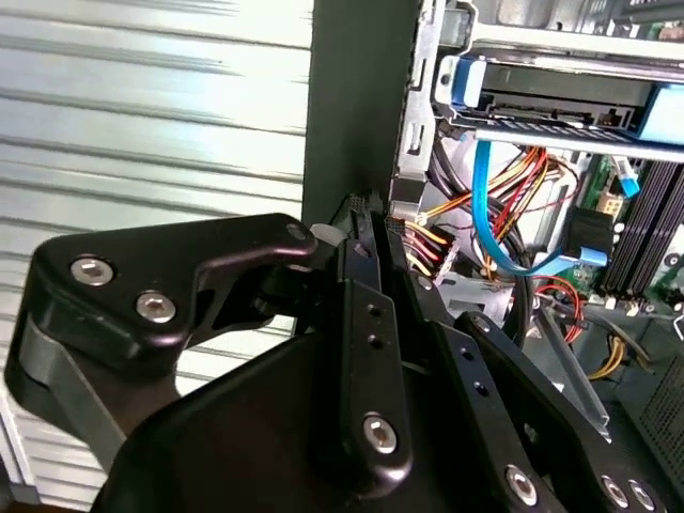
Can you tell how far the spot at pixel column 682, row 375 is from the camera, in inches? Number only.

12.5

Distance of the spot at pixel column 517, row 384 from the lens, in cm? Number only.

10.3

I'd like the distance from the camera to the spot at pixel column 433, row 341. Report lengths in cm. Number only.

9.9

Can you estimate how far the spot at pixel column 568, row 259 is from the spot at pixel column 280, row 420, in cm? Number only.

11.2

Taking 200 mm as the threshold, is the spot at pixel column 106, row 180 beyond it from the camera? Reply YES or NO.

YES.

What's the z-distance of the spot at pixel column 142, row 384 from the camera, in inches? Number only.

2.7

